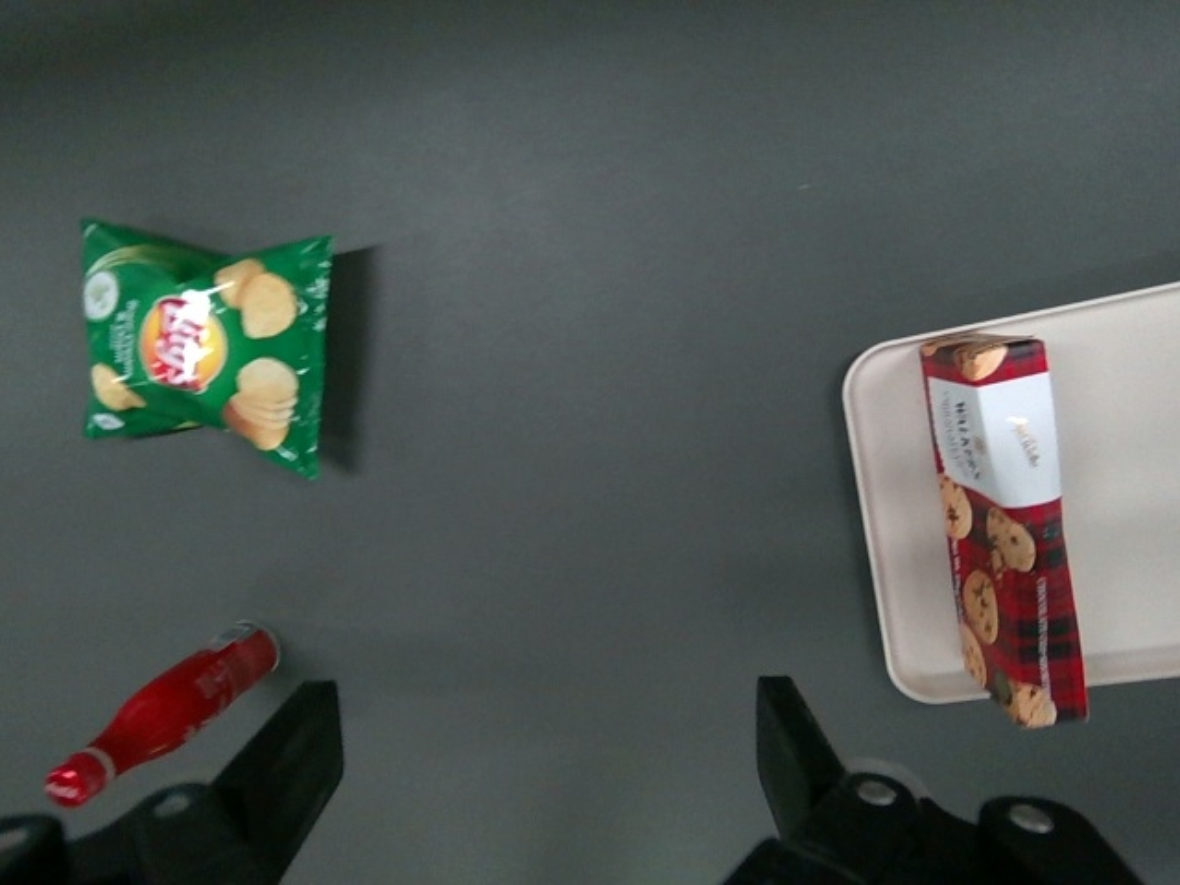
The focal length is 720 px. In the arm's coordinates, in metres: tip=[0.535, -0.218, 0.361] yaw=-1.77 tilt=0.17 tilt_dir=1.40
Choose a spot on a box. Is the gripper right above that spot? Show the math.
Box: pixel (1007, 522)
Spot straight below the gripper: (662, 438)
Gap right in the image ≈ 0.207 m
Gap up in the image ≈ -0.034 m
Image right, in the arm's axes = (cos(yaw), sin(yaw)) = (cos(-1.77), sin(-1.77)) = (-0.198, -0.980)
Image up, in the arm's axes = (-sin(yaw), cos(yaw)) = (0.980, -0.198)
Move = gap right · image right + gap up · image up = 0.207 · (-0.198, -0.980) + (-0.034) · (0.980, -0.198) = (-0.074, -0.196) m
Target = tip + move = (0.535, -0.218) + (-0.074, -0.196) = (0.461, -0.414) m
Length of the move = √((-0.074)² + (-0.196)²) = 0.210 m
Lined up (within 0.02 m)? 0.210 ≥ 0.02, so no
